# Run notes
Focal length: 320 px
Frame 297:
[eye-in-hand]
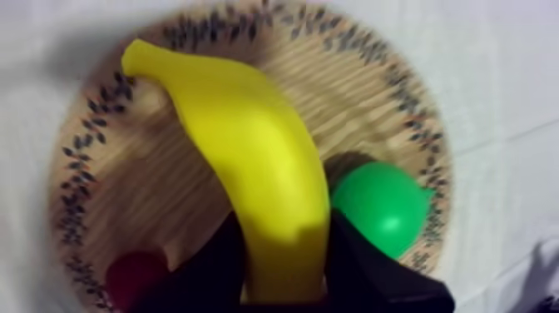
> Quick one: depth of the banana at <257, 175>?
10.1 cm
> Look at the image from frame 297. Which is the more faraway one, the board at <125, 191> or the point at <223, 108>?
the board at <125, 191>
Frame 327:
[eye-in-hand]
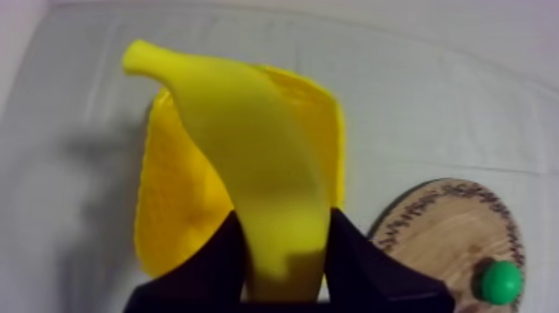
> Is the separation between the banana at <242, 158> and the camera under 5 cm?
no
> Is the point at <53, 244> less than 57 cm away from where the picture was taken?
yes
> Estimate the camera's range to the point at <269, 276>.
11.8 cm
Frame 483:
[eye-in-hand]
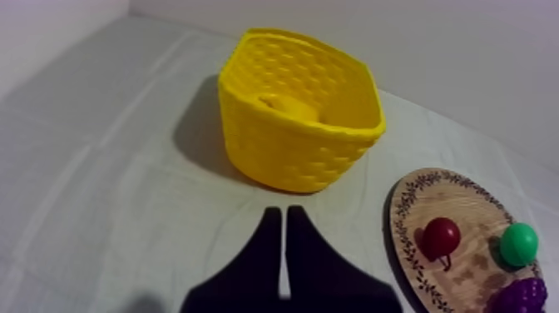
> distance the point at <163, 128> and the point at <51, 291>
26.3 cm
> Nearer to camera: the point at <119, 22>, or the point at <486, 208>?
the point at <486, 208>
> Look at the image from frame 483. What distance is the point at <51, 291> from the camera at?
21.1 cm
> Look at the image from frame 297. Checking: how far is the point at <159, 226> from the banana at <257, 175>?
14.5 cm
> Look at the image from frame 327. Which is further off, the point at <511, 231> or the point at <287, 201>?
the point at <511, 231>
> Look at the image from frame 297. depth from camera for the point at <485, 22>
25.3 cm
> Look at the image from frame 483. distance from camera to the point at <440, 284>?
34.0 cm
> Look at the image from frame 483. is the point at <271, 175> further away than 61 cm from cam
no
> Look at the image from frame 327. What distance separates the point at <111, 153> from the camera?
39.1 cm
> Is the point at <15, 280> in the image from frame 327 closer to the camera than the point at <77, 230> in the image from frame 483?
no
